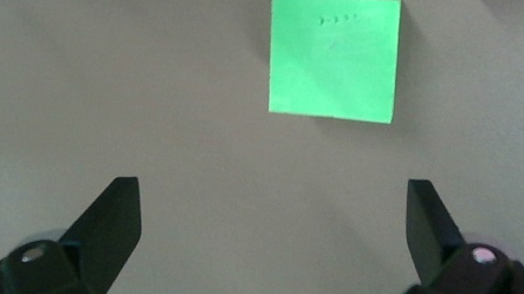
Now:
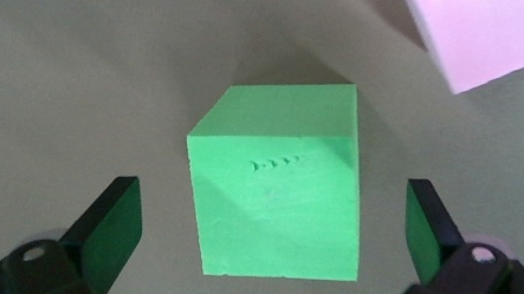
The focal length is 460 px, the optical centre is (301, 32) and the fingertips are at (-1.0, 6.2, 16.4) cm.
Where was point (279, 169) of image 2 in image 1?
[340, 24]
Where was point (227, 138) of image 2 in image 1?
out of view
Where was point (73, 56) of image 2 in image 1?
out of view
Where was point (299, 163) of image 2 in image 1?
[356, 20]
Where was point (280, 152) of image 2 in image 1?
[343, 10]
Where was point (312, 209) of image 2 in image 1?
[362, 60]
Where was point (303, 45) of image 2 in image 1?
out of view
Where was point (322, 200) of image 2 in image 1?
[370, 52]
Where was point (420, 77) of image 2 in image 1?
out of view
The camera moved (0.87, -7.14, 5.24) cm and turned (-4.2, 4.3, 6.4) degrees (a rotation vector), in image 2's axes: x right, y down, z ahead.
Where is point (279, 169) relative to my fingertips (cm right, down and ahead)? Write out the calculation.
Match in image 1: (340, 24)
Lens distortion: small
Without the rotation = (340, 24) rotated by (4.2, -4.3, -6.4) degrees = (303, -12)
Parallax in y = -12 - 169 = -181 px
Pixels from centre = -12 - 32 = -44 px
Depth = (focal length · move down - pixels from centre · move ahead) / parallax = (460 · (-7.14) - (-44) · 5.24) / (-181) = (-3284.4 - (-230.56)) / (-181) = -3053.84 / (-181) = 16.9 cm
Right of the camera = (x - centre x) · depth / focal length = (279 - 301) · 16.9 / 460 = -0.8 cm
Down from the camera = (y - centre y) · depth / focal length = (169 - 32) · 16.9 / 460 = 5.0 cm
Offset = (right, down, depth) - fingertips = (-0.8, 5.0, 16.9) - (-1.0, 6.2, 16.4) = (0.2, -1.2, 0.5) cm
Would the fingertips close on that exact spot? maybe
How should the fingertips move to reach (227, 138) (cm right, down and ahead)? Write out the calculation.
Match in image 1: out of view, so can't triangulate
Depth ≈ 16.8 cm
Right of the camera = (x - centre x) · depth / focal length = (227 - 301) · 16.8 / 460 = -2.7 cm
Down from the camera = (y - centre y) · depth / focal length = (138 - 32) · 16.8 / 460 = 3.9 cm
Offset = (right, down, depth) - fingertips = (-2.7, 3.9, 16.8) - (-1.0, 6.2, 16.4) = (-1.7, -2.3, 0.4) cm
Would the fingertips close on that exact spot? no
